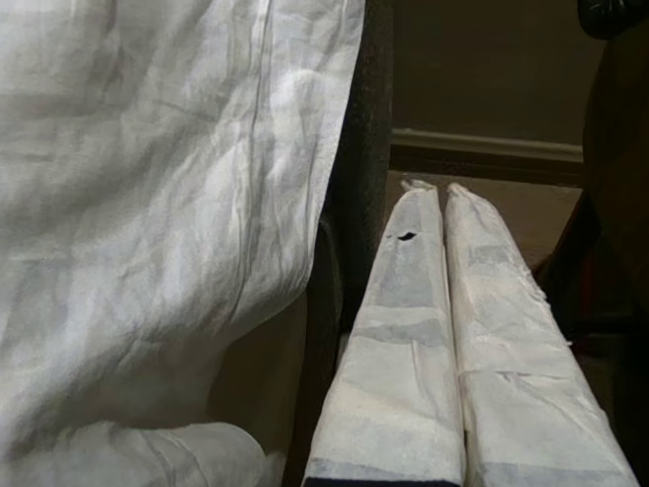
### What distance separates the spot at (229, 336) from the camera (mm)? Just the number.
227

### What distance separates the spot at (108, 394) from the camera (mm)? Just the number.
179

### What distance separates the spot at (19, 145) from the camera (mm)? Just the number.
166

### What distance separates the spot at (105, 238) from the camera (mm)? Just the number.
185

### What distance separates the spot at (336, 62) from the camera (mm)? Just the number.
258

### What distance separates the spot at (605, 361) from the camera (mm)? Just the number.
799

